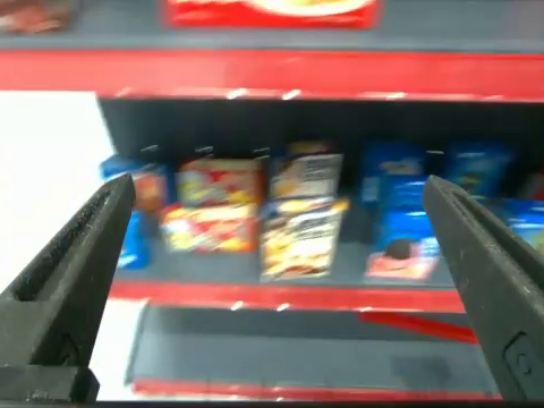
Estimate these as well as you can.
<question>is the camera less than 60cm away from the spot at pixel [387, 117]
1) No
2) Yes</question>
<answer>1</answer>
